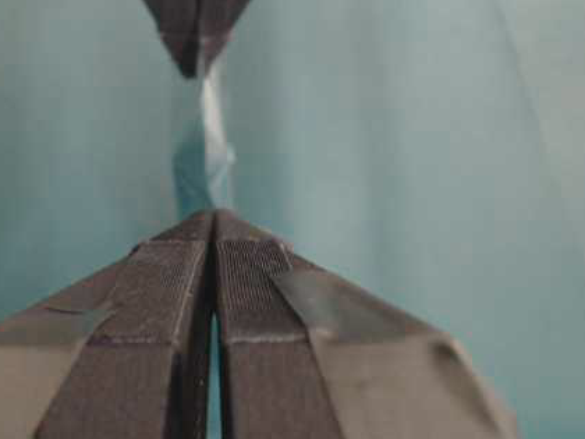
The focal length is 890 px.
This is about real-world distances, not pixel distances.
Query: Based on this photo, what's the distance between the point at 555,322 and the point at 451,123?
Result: About 12.3 centimeters.
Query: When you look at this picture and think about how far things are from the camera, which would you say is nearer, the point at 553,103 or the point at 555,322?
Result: The point at 555,322.
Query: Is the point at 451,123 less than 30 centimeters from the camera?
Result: No.
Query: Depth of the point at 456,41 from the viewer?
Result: About 50.6 centimeters.
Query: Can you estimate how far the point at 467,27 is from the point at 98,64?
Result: About 21.1 centimeters.
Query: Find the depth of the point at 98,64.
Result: About 48.1 centimeters.
